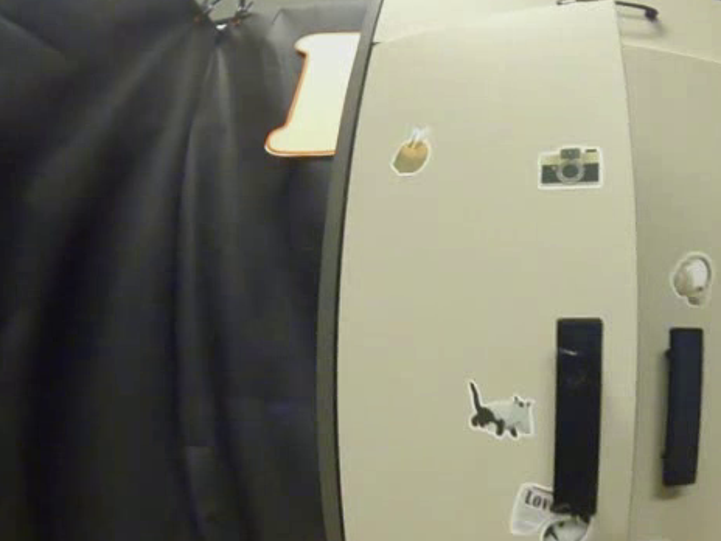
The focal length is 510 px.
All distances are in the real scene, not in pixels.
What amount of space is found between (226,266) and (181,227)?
4.60 inches

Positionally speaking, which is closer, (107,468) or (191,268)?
(107,468)

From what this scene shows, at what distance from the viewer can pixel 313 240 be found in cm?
81.7

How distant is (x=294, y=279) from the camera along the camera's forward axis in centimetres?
81.9

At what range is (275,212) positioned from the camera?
0.833m

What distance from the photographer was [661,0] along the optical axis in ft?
1.409

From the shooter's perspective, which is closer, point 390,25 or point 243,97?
point 390,25

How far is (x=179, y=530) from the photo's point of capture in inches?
26.31

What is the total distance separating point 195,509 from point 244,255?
48.0 cm

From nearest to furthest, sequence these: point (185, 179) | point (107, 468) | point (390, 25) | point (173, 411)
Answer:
point (390, 25) → point (107, 468) → point (173, 411) → point (185, 179)

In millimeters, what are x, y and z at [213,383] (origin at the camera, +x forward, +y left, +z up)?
(800, 257, -201)

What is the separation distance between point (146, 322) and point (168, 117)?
0.404 metres

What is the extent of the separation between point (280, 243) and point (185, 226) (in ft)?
0.593

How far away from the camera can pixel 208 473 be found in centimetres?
74.0

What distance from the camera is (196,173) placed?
34.15 inches

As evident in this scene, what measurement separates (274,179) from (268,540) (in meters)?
0.705

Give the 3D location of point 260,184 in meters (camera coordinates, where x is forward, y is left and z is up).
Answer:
(0.844, 0.179, 0.170)

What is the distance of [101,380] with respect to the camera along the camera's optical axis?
645 mm

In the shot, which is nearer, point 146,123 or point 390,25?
point 390,25

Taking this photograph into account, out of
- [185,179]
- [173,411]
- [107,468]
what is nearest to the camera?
[107,468]

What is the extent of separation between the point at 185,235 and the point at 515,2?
0.641 metres

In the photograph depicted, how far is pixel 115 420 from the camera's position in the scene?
648mm

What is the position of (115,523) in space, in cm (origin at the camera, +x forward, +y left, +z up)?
(58.4, 39.7, -38.1)
